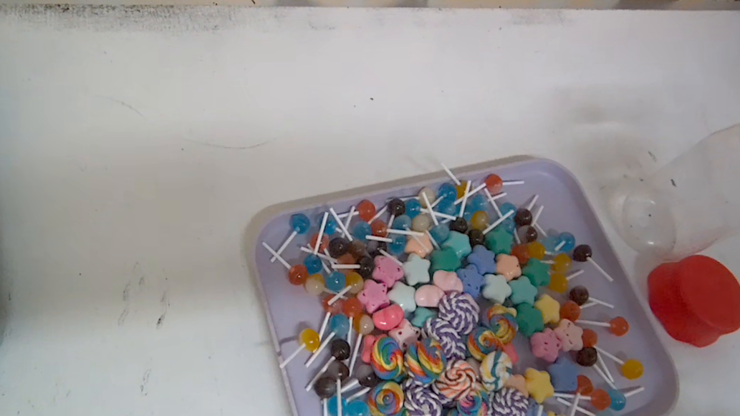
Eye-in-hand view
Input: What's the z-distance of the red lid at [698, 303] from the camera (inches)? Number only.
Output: 15.6
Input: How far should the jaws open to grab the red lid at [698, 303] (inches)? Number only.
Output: 2.9
